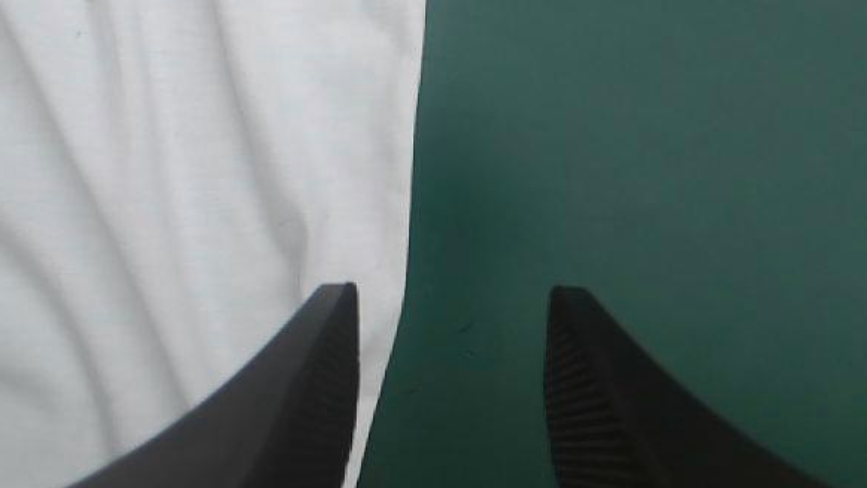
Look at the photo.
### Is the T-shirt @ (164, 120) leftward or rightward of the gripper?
left

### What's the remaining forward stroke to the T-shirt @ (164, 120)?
about 15.4 cm

